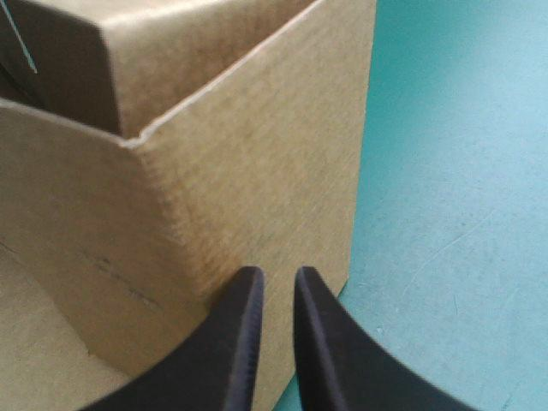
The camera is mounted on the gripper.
distance camera to the point at x=211, y=366 - 7.1 cm
range to the point at x=71, y=371 - 24.5 cm
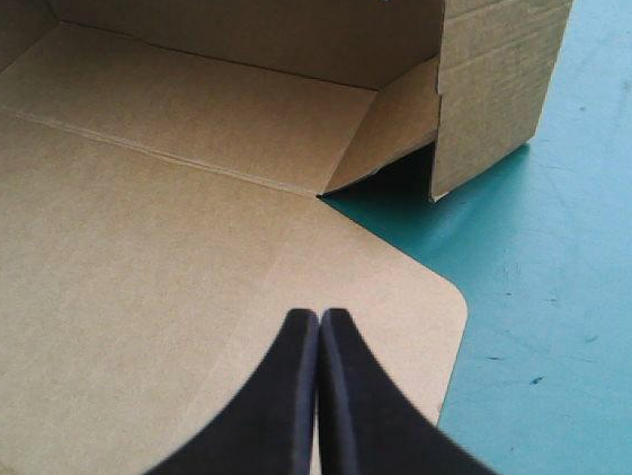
distance camera to the point at x=403, y=374 - 25.4 cm
range to the point at x=152, y=307 - 28.5 cm
